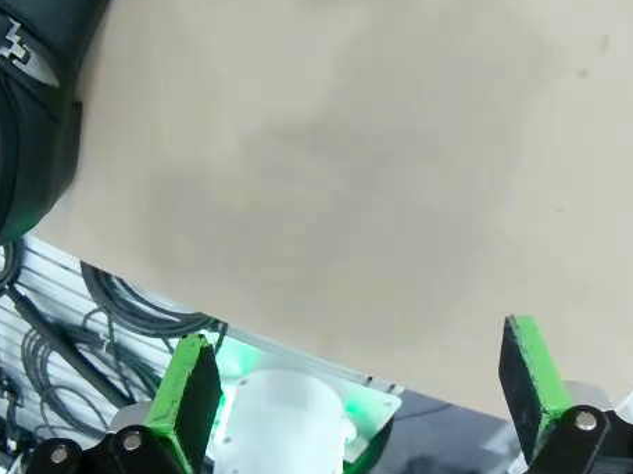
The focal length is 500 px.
Operator: From pixel 17,329, how far is pixel 129,236, in cm? Reply in plain English.
Robot: The straight-line distance between pixel 17,329 and pixel 129,236 is 40.8cm.
Operator: Give me the direct distance from pixel 57,2 to pixel 425,142. Answer in cm. Reply in plain English.
Robot: The segment joining pixel 57,2 and pixel 425,142 has a length of 21.8cm.
Operator: From the camera, how far is pixel 425,142, in cm? Reply in plain English.
Robot: In this image, the depth of pixel 425,142 is roughly 28.1cm.
Operator: Checking: how far is pixel 57,2 from my camera right now, in cm? Reply in plain English.
Robot: Pixel 57,2 has a depth from the camera of 21.5cm.
Operator: How far into the scene is pixel 17,329, counting from the camera, in cm? Reply in plain English.
Robot: Judging by eye, pixel 17,329 is 59.6cm from the camera.
Operator: I need to know: is pixel 3,207 nearer the camera than pixel 129,236 is?
Robot: Yes
